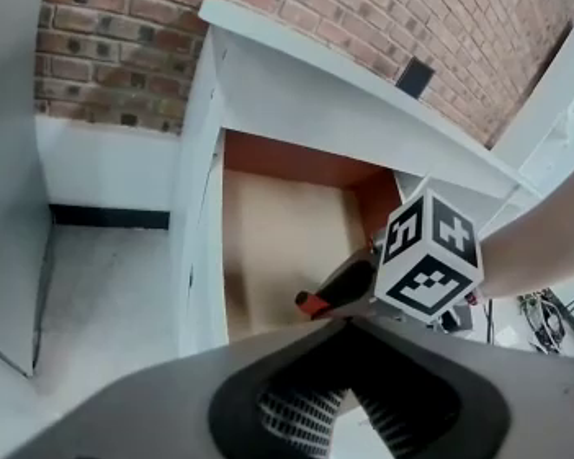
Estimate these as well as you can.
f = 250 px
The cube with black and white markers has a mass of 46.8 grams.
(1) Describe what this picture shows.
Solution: A wide-angle view past a gripper shows an open drawer with a pale bottom, a black and orange object, a cube with black and white markers, part of an arm, and a brick wall behind.
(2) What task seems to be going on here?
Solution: Someone seems to be using a gripper to put an object into a drawer or take it out.
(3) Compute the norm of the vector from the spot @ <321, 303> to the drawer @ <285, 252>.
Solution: 9.4 cm.
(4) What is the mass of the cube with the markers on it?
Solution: 46.8 grams
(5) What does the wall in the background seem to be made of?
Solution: It seems to be made of reddish-brown bricks.
